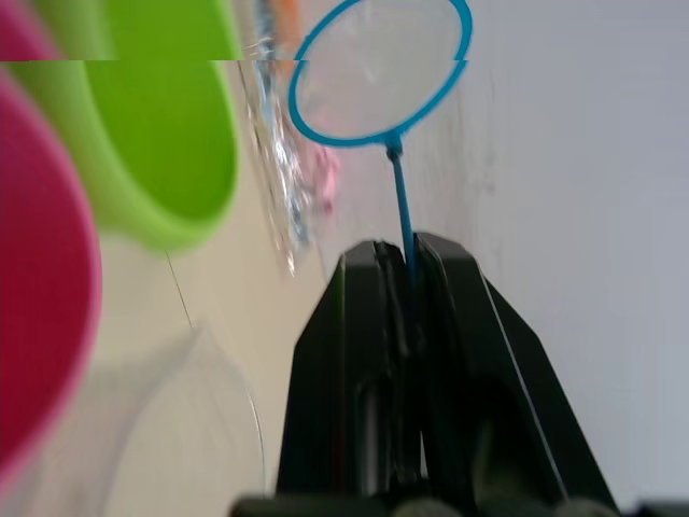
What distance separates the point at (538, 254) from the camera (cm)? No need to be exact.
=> About 63 cm from the camera.
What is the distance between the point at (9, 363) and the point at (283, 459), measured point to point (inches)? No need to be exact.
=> Best guess: 5 in.
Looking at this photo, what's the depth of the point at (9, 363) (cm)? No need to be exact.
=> Estimated at 13 cm.
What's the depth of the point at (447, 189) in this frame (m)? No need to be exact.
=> It's 0.63 m away.
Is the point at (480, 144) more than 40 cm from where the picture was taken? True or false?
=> true
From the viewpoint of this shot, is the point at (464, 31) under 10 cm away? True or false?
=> false
